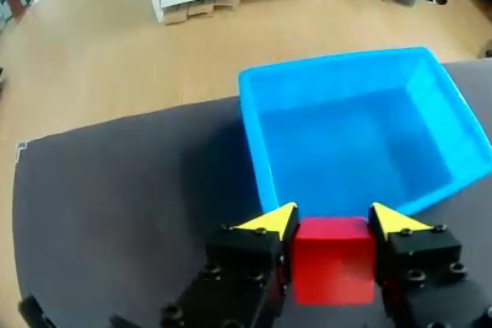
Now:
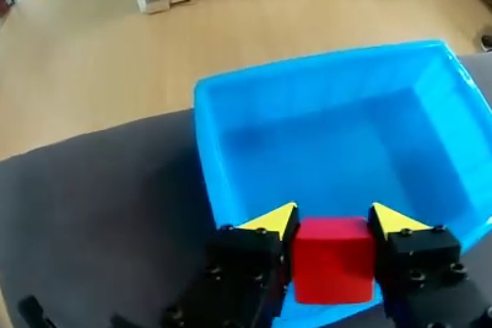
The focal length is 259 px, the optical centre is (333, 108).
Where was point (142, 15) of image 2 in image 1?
[160, 25]
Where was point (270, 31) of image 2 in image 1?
[283, 44]
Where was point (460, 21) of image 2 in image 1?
[465, 36]
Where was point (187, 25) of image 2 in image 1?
[203, 36]
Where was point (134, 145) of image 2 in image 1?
[175, 124]
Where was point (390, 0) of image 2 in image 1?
[398, 17]
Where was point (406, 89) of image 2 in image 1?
[399, 87]
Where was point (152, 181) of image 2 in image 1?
[191, 152]
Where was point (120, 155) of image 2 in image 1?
[163, 132]
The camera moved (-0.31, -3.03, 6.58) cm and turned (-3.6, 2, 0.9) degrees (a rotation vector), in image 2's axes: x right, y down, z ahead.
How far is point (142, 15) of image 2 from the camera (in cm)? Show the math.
In image 1: (160, 25)
Lens distortion: too large to triangulate
Depth by eye ≈ 118.9 cm
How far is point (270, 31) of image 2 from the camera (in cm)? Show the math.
In image 1: (283, 44)
Lens distortion: small
Corrected for the turn = (283, 44) rotated by (3.6, -2, -0.9) degrees = (271, 27)
Shift in y = 27 − 31 = -4 px, too small to triangulate
Depth by eye ≈ 127.6 cm
